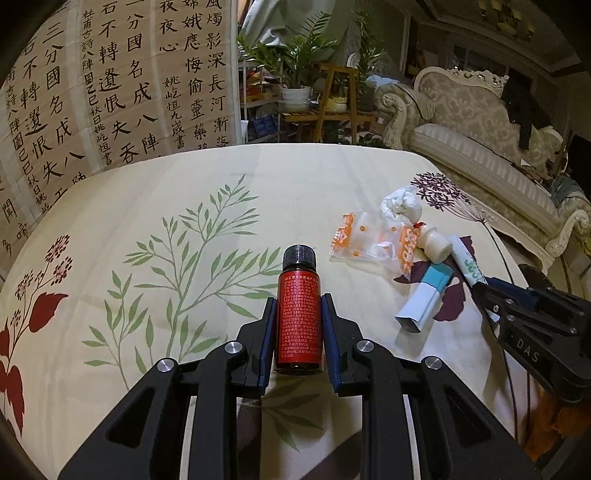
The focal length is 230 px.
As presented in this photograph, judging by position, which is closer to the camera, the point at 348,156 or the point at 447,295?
the point at 447,295

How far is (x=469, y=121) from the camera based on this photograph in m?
1.257

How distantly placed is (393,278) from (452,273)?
64mm

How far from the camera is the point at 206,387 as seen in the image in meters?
0.055

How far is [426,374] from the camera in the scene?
5.8 centimetres

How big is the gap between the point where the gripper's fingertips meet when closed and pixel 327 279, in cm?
4.4

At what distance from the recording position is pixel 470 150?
3.365ft

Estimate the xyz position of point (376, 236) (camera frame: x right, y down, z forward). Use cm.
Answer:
(6.4, -1.0, 17.6)

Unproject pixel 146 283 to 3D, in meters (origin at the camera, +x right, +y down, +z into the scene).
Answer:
(-0.125, 0.029, 0.155)

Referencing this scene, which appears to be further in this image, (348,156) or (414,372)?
(348,156)

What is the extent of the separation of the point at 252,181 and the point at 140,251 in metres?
0.152

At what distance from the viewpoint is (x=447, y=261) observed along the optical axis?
183mm

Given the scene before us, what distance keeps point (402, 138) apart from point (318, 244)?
4.969 ft

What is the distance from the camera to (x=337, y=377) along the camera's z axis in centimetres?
6.6

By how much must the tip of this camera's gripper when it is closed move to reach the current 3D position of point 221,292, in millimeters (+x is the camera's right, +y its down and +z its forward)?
(-56, -3, 25)

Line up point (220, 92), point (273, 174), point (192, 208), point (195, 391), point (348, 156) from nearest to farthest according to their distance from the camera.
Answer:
point (195, 391) < point (192, 208) < point (273, 174) < point (348, 156) < point (220, 92)

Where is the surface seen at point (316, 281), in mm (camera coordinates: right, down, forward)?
(10, 17, 117)

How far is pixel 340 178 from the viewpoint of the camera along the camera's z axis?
0.275 m

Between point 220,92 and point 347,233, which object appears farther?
point 220,92

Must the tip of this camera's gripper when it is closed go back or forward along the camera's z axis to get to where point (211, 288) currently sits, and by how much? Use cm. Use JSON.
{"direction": "forward", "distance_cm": 2.7}

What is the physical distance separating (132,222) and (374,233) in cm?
25.3

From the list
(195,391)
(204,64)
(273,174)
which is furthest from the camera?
(204,64)

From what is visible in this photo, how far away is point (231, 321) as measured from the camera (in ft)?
0.460

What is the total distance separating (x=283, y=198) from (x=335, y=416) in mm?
205

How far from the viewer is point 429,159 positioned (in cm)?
125.3

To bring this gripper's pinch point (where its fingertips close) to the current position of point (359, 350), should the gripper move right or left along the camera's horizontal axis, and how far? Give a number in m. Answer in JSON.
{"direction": "right", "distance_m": 0.022}

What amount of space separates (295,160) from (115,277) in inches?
10.58
